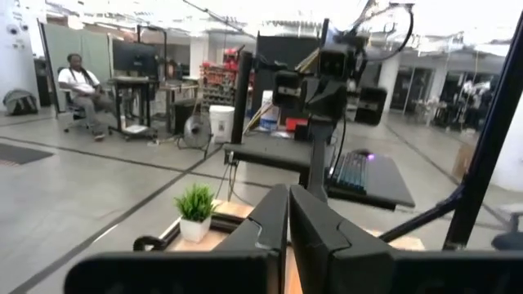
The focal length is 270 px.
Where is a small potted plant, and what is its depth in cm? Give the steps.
Position in the image: (194, 205)
Edge pixels: (181, 215), (213, 210)
Apparent size = √((213 - 181)² + (215 - 210)²) = 32 px
Real size ≈ 8.4 cm
Distance = focal length × real size / apparent size = 270 × 8.4 / 32 = 70.9 cm
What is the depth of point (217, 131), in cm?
399.4
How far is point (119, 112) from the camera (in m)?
3.985
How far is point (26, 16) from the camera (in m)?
4.132
